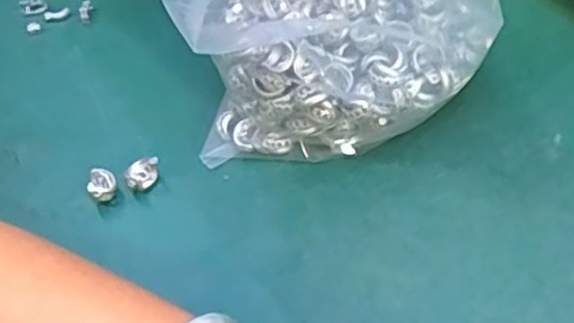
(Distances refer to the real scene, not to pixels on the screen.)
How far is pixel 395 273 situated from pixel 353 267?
0.80 inches

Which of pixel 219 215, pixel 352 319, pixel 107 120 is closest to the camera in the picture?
pixel 352 319

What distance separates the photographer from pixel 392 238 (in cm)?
33.5

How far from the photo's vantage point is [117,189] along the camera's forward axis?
1.208ft

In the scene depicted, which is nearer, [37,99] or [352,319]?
[352,319]

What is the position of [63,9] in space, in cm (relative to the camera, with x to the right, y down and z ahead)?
(-14.4, -9.8, 46.6)

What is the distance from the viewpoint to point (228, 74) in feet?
1.196

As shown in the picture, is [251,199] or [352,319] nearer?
[352,319]

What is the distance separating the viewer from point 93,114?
40.8cm

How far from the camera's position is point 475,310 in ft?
1.007

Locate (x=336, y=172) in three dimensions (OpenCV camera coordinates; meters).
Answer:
(0.027, 0.006, 0.367)

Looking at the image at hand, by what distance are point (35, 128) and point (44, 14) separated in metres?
0.101

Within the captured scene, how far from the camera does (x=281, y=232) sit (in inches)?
13.67

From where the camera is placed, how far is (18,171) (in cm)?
39.1

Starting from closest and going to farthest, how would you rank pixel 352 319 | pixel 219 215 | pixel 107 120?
pixel 352 319, pixel 219 215, pixel 107 120

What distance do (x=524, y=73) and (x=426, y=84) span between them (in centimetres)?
9.4

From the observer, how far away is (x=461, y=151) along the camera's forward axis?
364 mm

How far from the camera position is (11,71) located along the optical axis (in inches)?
17.26

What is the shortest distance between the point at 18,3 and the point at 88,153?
14.7 centimetres

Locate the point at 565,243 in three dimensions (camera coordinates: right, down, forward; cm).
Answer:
(13.5, 4.0, 32.3)

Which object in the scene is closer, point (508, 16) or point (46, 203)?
point (46, 203)

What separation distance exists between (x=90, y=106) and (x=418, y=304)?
22.2 cm

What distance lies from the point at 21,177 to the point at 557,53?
316mm
